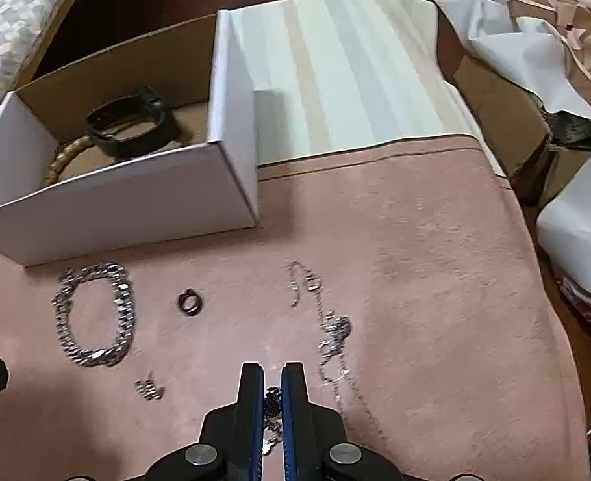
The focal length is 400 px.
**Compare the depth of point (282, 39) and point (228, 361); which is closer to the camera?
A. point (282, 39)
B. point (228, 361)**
B

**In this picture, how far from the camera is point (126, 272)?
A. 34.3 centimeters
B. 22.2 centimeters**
B

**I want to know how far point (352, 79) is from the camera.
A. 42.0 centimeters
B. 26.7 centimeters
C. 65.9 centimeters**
B

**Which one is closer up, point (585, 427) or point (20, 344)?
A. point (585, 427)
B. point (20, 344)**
A

